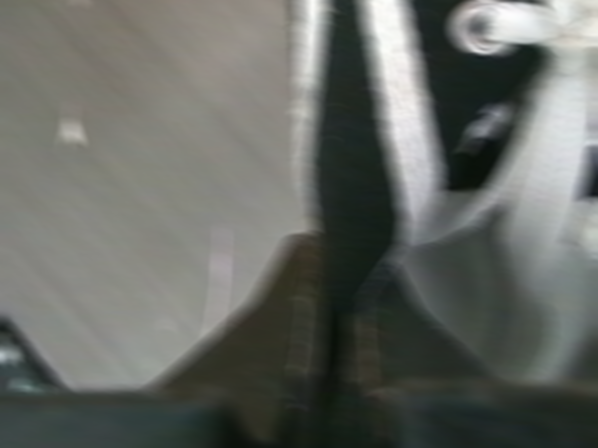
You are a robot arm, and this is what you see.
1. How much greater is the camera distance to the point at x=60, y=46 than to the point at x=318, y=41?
approx. 31.5 centimetres
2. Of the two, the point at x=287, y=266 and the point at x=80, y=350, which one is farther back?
the point at x=80, y=350
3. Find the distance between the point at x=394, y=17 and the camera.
approx. 10.7 centimetres
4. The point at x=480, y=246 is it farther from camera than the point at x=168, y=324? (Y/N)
N
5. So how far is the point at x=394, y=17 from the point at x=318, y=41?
approx. 1.1 centimetres
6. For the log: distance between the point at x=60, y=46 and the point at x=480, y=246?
approx. 36.1 centimetres
